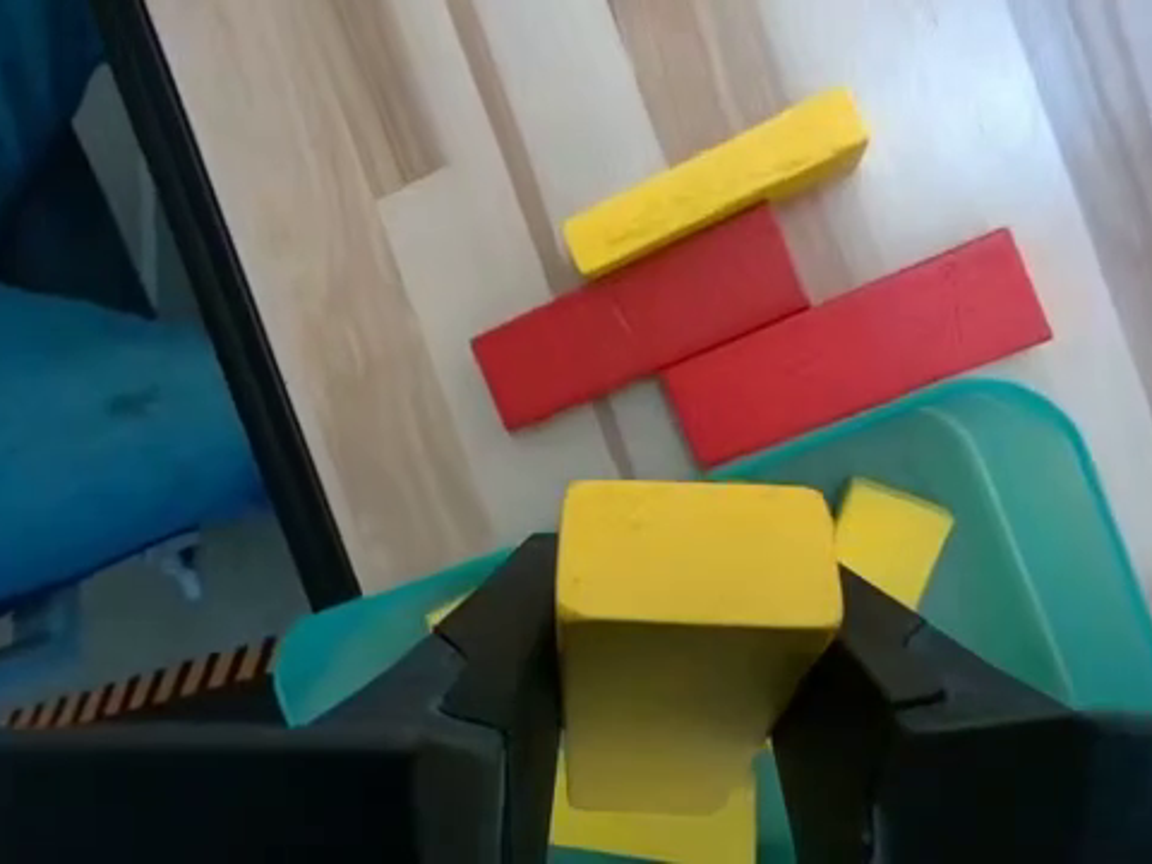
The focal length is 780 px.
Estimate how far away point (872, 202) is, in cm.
20.1
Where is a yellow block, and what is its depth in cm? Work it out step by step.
Location: (802, 147)
Opposite edges: (575, 261), (860, 118)
Size in pixels = √((860 - 575)² + (261 - 118)²) = 319 px
True size ≈ 7.4 cm
Depth = focal length × true size / size in pixels = 780 × 7.4 / 319 = 18.1 cm
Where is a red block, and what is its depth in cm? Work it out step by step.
Location: (946, 315)
Opposite edges: (681, 421), (1028, 282)
Size in pixels = √((1028 - 681)² + (421 - 282)²) = 374 px
True size ≈ 8.8 cm
Depth = focal length × true size / size in pixels = 780 × 8.8 / 374 = 18.4 cm
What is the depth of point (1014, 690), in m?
0.064
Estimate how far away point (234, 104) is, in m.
0.251
